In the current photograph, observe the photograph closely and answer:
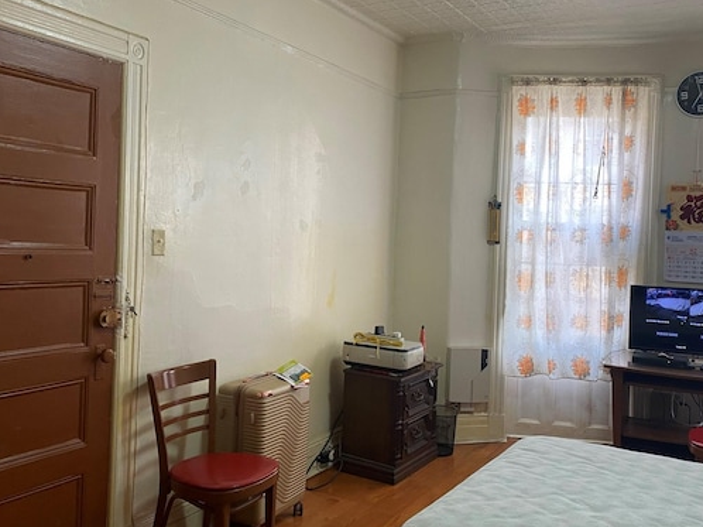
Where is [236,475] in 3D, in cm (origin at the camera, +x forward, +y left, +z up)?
(264, 45, -83)

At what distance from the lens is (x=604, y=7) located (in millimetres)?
3835

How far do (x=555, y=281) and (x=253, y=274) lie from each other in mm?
2142

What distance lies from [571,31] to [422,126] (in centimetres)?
114

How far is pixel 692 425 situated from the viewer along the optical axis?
4.16 metres

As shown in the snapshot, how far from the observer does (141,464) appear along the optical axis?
2.79 metres

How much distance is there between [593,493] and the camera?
2.07 m

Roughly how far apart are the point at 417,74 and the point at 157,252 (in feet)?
8.44

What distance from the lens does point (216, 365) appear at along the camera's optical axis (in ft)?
10.2

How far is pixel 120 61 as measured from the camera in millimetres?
2589

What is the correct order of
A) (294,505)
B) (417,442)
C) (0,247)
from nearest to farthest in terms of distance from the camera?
(0,247) < (294,505) < (417,442)

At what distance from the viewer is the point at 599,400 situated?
4423 mm

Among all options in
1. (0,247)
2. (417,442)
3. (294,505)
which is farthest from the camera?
(417,442)

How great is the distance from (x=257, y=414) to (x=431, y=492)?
4.09 feet

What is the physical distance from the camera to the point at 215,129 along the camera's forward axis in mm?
3061

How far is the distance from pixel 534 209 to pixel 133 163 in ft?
9.05

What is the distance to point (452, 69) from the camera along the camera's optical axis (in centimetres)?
451

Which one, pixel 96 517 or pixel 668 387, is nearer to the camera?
pixel 96 517

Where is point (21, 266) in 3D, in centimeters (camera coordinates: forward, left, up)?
(228, 112, -1)

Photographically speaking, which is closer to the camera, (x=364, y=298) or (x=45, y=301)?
(x=45, y=301)

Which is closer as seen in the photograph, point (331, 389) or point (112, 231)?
point (112, 231)

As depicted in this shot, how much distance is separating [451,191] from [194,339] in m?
2.24

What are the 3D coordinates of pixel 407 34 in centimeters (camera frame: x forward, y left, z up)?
(451, -38, 157)
